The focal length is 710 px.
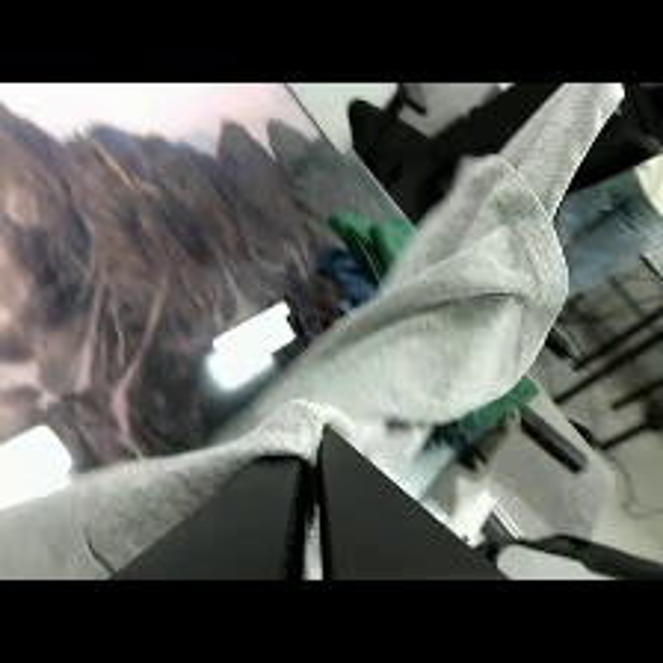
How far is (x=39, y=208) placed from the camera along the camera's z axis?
2.393 feet

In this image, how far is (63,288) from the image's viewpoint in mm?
701

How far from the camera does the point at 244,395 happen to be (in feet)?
2.538

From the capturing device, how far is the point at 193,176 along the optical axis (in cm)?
90.7

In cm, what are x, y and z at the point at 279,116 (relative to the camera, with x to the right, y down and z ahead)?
(-4.6, -35.3, 110.8)

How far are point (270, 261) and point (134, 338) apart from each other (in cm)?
25.2

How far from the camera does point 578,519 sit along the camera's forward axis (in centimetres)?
106.4

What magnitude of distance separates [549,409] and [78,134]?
809 mm

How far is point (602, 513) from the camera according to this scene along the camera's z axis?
111.0cm

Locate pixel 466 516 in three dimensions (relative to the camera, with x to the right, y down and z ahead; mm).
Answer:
(200, 221, 903)

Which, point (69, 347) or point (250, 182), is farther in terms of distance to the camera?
point (250, 182)

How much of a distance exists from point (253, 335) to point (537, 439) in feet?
1.692

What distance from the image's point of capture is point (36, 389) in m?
0.631

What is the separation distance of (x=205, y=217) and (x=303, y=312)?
17.0 centimetres

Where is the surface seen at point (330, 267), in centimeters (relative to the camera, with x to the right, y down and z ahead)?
(2.9, -10.4, 98.6)

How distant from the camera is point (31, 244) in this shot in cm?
70.3

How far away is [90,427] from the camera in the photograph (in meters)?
0.649

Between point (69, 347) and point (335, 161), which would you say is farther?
point (335, 161)

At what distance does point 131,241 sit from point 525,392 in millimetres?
535

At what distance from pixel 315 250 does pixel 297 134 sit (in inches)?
9.25

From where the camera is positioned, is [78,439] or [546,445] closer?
[78,439]
